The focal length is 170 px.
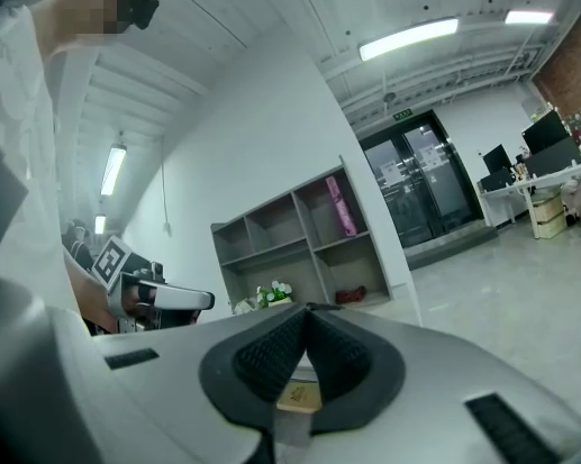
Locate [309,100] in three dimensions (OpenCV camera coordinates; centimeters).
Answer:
(9.8, -75.5, 80.2)

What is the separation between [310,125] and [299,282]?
0.863 m

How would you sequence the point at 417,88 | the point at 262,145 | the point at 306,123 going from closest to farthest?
the point at 306,123, the point at 262,145, the point at 417,88

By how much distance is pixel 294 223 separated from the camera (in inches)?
35.16

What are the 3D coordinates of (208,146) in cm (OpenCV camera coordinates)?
(-70.7, -70.5, 126.0)

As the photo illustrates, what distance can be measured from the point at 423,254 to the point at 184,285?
3628 millimetres

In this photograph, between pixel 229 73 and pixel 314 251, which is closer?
pixel 314 251

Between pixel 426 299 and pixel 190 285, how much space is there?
2.570 metres

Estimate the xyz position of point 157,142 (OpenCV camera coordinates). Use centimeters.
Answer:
(-187.9, -119.3, 185.2)

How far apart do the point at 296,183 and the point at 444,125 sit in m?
3.681

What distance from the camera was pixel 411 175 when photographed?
2641 millimetres

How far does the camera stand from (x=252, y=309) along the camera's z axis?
0.970 meters

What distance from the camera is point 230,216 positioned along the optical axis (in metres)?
1.130

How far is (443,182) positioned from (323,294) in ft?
11.109

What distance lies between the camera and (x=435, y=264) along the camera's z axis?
2.345m

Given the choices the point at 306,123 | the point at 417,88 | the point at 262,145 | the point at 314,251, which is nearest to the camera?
the point at 314,251

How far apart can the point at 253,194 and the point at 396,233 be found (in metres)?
0.816

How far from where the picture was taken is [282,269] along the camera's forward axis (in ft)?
3.110

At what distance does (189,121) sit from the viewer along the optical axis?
4.783 feet

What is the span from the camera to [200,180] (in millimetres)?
1312

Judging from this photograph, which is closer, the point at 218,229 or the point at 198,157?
the point at 218,229

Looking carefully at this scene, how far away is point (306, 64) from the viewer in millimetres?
794

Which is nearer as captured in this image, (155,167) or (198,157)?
(198,157)
